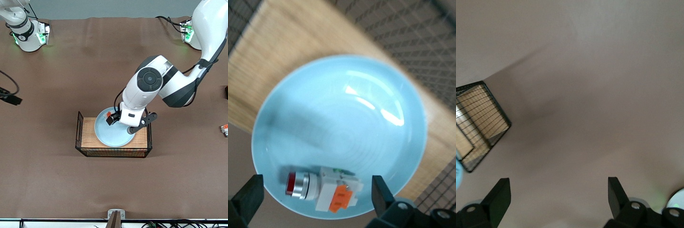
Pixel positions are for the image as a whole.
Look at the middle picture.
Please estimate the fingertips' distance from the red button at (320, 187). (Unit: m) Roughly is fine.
0.04
